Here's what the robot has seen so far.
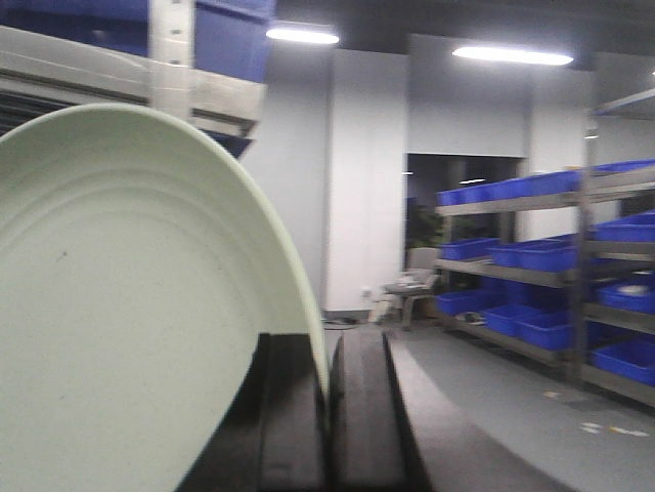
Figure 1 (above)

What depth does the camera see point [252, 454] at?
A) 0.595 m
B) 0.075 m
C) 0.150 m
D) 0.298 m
B) 0.075 m
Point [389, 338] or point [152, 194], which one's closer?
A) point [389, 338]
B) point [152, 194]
A) point [389, 338]
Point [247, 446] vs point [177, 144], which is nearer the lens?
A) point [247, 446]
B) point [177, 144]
A) point [247, 446]
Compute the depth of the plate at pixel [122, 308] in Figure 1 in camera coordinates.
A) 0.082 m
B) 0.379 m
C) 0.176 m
C) 0.176 m
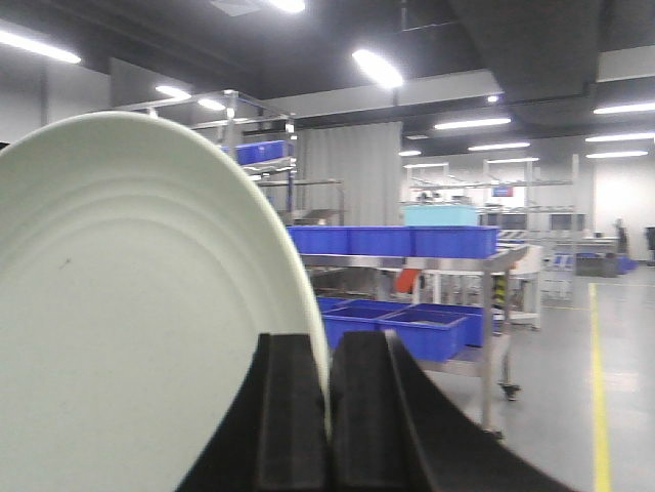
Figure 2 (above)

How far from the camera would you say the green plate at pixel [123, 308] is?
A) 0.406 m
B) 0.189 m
B) 0.189 m
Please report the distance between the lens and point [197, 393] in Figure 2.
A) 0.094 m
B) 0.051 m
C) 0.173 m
C) 0.173 m
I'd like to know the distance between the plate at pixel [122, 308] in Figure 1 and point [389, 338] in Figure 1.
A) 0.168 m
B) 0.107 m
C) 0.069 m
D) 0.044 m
B) 0.107 m
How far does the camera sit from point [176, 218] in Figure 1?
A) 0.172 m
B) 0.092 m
A) 0.172 m
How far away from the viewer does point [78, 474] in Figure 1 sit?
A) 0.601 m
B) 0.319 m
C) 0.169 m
C) 0.169 m
